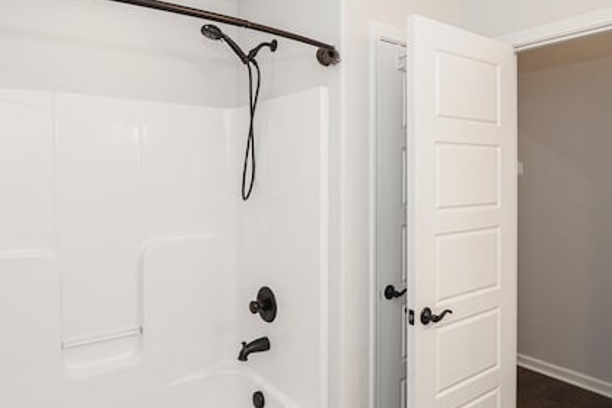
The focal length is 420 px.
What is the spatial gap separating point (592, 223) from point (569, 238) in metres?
0.19

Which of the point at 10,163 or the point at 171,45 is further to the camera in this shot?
the point at 171,45

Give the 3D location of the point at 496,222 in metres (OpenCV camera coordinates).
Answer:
(0.86, 0.08, 2.00)

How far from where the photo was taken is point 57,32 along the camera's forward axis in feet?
5.69

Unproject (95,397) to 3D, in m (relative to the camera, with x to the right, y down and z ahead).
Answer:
(-0.96, 0.87, 1.87)

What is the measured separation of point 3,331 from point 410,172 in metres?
1.74

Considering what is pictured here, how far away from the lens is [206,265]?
2199 millimetres

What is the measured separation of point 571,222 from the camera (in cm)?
333

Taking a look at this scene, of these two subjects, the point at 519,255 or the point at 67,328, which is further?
the point at 519,255

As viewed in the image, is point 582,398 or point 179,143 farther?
point 582,398

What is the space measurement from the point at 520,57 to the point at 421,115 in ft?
7.35

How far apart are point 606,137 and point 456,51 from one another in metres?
2.06

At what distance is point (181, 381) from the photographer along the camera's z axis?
212 cm

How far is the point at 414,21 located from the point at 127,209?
1.50 meters

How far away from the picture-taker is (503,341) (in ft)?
6.90

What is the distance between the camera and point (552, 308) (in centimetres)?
347

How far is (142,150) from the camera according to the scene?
6.37 ft

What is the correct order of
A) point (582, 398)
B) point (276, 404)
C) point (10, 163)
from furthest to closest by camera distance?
point (582, 398) > point (276, 404) > point (10, 163)

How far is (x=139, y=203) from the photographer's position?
1956mm

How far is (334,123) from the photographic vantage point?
178cm

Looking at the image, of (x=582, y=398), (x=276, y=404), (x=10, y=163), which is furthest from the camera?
(x=582, y=398)

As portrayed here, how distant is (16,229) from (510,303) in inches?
89.3

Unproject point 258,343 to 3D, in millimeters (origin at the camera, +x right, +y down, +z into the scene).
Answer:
(-244, 683, 2099)
